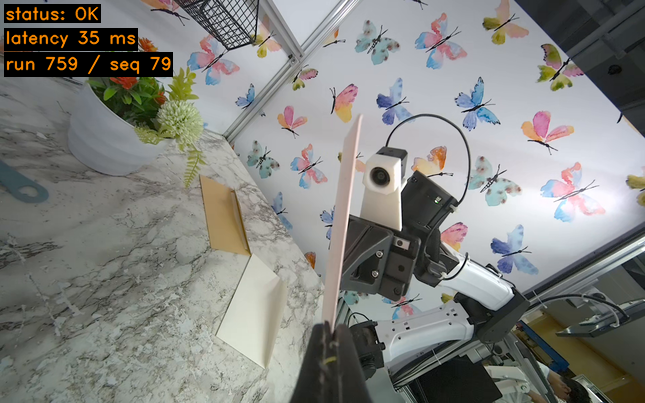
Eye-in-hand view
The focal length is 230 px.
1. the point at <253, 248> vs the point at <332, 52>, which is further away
The point at <332, 52>
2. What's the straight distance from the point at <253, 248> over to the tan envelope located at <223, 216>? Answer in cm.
10.8 cm
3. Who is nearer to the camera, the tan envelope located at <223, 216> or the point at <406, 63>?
The tan envelope located at <223, 216>
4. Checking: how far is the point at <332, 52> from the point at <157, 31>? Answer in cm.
52.2 cm
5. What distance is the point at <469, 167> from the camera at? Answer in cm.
69.8 cm
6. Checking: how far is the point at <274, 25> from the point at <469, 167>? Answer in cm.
70.2 cm
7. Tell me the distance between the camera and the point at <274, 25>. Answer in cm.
64.9 cm
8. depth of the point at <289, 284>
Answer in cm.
63.6 cm
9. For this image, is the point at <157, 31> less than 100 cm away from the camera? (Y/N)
Y
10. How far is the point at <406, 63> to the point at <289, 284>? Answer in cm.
75.1 cm
